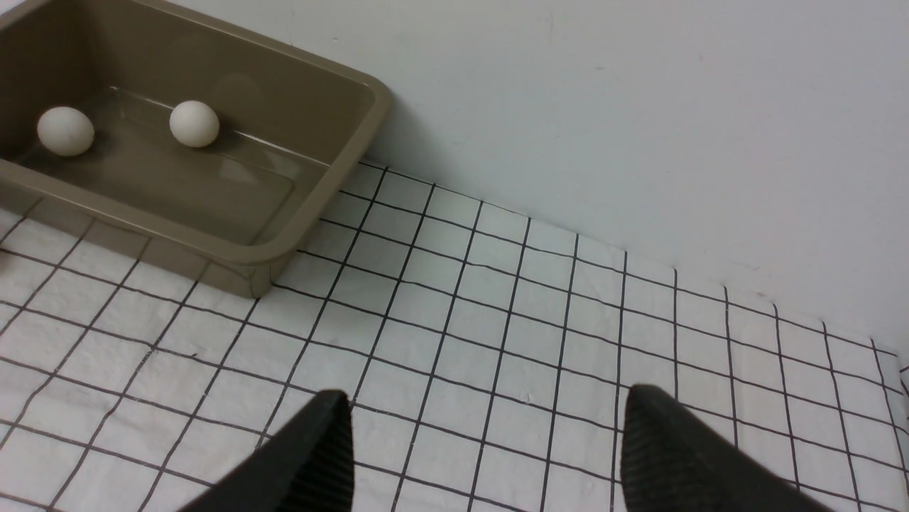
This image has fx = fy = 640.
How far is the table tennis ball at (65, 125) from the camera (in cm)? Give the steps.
Physical size: about 4.0 cm
Edges: (65, 107), (65, 156)
Size in the image = 156 - 107 = 49 px
Depth = focal length * physical size / size in the image = 640 * 4.0 / 49 = 52.2 cm
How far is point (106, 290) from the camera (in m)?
0.477
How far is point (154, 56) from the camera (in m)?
0.583
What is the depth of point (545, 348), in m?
0.524
